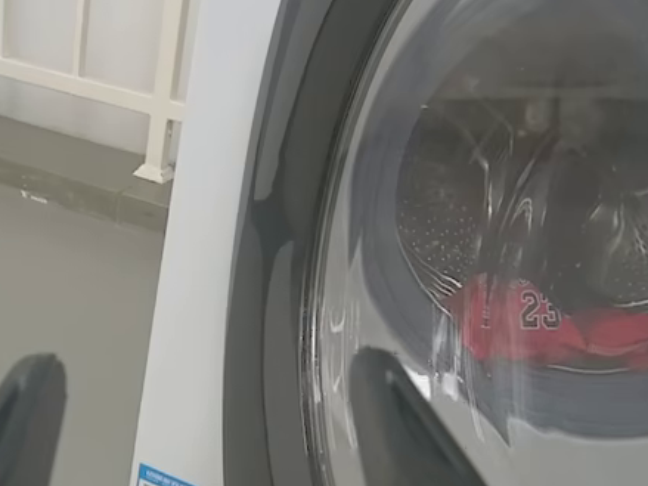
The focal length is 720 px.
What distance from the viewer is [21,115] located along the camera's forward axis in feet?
5.07

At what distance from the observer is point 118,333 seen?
1.11m

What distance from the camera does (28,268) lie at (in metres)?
1.23

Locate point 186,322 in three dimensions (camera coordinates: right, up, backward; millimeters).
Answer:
(-115, -68, -591)

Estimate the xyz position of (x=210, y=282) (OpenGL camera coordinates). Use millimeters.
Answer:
(-91, -33, -567)

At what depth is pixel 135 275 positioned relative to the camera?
1291 mm

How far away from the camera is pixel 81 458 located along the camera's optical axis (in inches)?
32.86

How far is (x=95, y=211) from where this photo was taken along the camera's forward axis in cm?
145.2

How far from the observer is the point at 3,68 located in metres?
1.44

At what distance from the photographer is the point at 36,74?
143.4 cm

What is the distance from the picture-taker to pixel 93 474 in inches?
32.17
